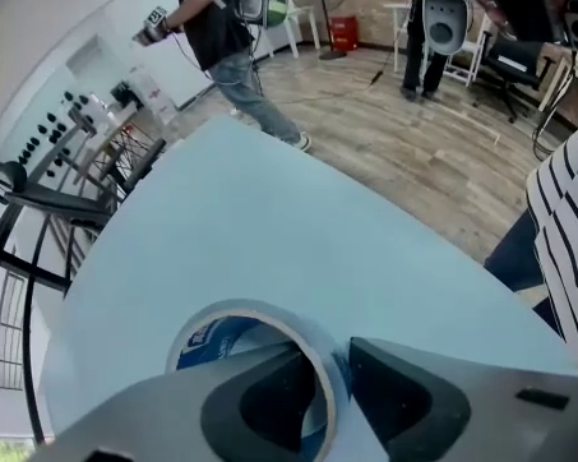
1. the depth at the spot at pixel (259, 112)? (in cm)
110.1
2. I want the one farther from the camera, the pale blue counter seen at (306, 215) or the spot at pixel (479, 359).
pale blue counter seen at (306, 215)
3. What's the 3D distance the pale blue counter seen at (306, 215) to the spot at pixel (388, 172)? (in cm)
113.6
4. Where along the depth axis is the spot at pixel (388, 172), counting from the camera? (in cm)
106.5
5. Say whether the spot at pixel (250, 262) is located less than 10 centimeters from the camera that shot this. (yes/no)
No.
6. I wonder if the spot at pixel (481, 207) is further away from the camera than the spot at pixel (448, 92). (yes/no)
No.
